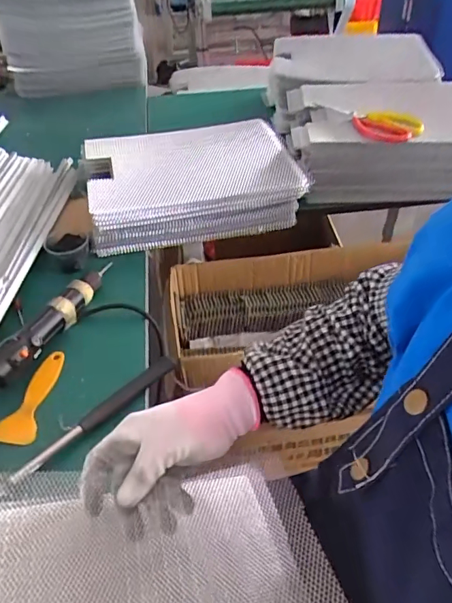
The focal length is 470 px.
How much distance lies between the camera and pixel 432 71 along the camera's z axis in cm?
124.5

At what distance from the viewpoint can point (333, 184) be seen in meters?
0.78

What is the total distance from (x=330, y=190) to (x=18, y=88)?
751 mm

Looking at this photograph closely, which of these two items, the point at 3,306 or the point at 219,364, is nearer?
the point at 3,306

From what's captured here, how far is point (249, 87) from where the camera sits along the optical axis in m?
1.08

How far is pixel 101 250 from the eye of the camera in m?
0.74

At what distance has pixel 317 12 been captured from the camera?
1598 millimetres

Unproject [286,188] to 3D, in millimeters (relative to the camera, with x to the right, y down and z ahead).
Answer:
(95, -175, 735)

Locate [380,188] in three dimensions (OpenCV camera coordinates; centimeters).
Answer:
(25.5, -18.6, 78.1)

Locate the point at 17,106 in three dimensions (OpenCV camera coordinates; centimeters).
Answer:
(-48.9, -45.7, 111.0)

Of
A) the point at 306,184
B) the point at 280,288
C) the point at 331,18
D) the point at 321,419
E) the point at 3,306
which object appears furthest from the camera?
the point at 331,18

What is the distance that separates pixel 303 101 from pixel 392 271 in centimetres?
58.3

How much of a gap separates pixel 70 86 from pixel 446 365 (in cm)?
102.1

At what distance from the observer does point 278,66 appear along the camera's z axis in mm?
928

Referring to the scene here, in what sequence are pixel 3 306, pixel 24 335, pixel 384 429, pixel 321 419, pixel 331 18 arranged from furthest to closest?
pixel 331 18 → pixel 3 306 → pixel 24 335 → pixel 321 419 → pixel 384 429

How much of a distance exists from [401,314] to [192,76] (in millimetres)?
973

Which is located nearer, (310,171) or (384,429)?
(384,429)

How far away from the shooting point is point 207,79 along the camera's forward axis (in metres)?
1.06

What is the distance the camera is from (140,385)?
55.8 cm

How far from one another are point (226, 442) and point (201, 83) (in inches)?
34.64

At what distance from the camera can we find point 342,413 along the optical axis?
0.47 metres

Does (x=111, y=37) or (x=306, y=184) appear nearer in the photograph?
(x=306, y=184)

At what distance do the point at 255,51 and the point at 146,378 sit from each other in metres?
1.73
